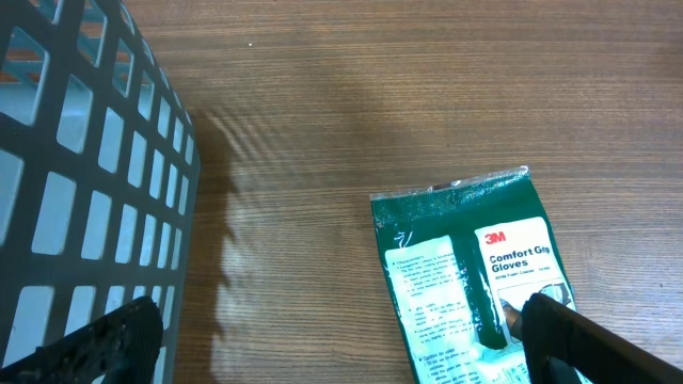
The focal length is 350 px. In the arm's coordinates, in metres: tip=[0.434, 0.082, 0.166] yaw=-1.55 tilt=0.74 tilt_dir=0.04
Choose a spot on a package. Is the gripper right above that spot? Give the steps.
Package: pixel (471, 255)
Going straight down, the gripper lands at: (345, 302)
Gap right in the picture: about 0.094 m
Gap up in the picture: about 0.035 m
Picture right, in the arm's axes = (cos(yaw), sin(yaw)) = (cos(-1.55), sin(-1.55)) = (0.021, -1.000)
Picture up, in the arm's axes = (-sin(yaw), cos(yaw)) = (1.000, 0.021)
Move = gap right * picture right + gap up * picture up = 0.094 * (0.021, -1.000) + 0.035 * (1.000, 0.021) = (0.037, -0.093) m
Goal = tip + move = (0.434, 0.082) + (0.037, -0.093) = (0.471, -0.011) m
Distance to move = sqrt(0.037^2 + (-0.093)^2) = 0.100 m
Lined up (within 0.02 m)? 0.100 >= 0.02, so no
